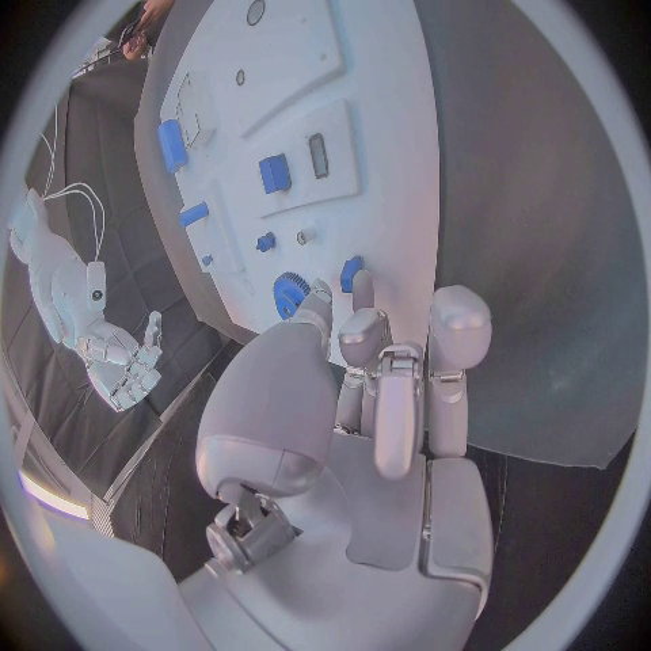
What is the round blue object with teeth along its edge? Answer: It is a gear.
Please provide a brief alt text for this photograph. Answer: A robotic hand reaches towards a white board fitted with blue parts, while another robotic hand is visible to the left.
So which is further, the surface at x=417, y=182 or the surface at x=474, y=380? Answer: surface at x=474, y=380
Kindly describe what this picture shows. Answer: The picture shows a silver-grey robotic hand in the foreground near a white board holding several blue pieces, with a second robotic hand at the left over a dark surface.
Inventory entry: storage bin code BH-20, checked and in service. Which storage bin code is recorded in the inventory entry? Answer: The recorded storage bin code is BH-20.
If you measured straight from the surface at x=251, y=198 to the gear at pixel x=288, y=292 with a ruler, what would you get? Report lengths in meters. Leave out the unit. Answer: 0.091
Report the depth value at the gear at pixel x=288, y=292. Report lengths in meters. Leave out the unit. Answer: 0.202
